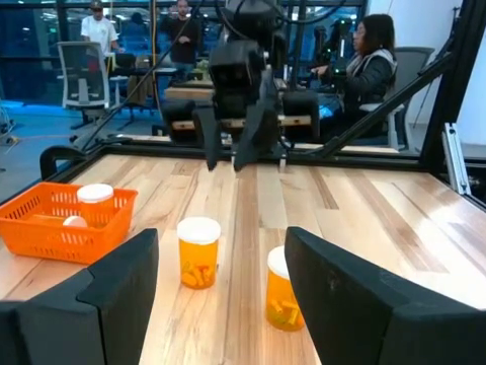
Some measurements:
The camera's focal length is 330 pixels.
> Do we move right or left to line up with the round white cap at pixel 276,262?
right
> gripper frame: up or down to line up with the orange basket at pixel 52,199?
down
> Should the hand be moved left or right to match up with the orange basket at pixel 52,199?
left
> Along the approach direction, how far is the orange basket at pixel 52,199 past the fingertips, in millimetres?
around 334 millimetres
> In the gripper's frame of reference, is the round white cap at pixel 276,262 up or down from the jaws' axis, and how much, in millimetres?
down: 105 millimetres
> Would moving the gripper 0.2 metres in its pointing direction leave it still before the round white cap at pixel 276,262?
nope
